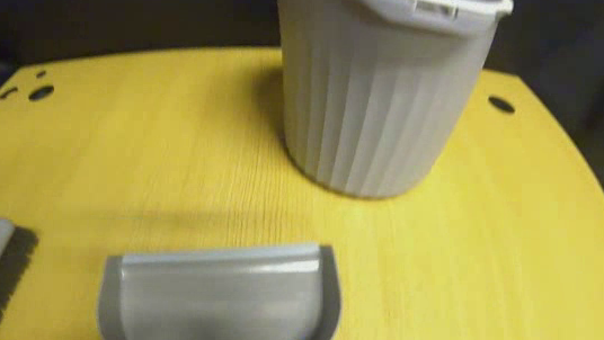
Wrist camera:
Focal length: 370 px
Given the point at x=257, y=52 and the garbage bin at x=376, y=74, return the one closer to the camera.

The garbage bin at x=376, y=74.

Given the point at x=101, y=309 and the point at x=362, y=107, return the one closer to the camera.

The point at x=101, y=309.

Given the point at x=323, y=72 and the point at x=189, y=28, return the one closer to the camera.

The point at x=323, y=72.

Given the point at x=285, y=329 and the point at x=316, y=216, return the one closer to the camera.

The point at x=285, y=329.

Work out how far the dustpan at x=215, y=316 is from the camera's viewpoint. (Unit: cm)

25.4 cm.

